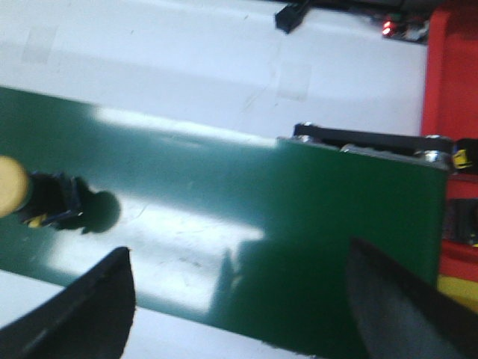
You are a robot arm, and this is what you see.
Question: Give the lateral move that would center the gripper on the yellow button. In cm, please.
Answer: My estimate is 13.8 cm to the left.

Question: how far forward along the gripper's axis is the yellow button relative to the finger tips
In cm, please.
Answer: Roughly 11.3 cm ahead of the tips.

